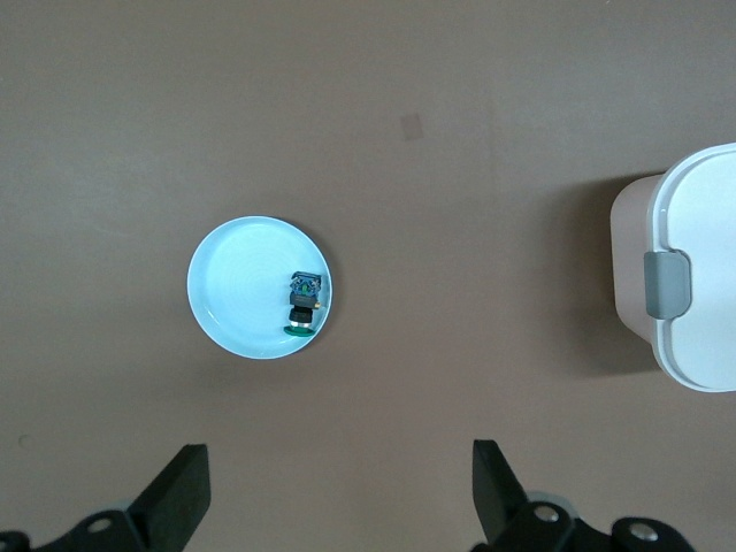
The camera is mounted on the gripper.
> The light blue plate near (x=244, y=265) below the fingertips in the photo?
no
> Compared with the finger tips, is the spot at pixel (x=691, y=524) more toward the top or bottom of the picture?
bottom
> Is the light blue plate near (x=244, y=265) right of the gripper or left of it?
left
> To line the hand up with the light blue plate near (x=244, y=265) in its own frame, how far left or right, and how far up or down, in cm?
15 left, 5 up
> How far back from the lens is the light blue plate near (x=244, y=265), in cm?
57
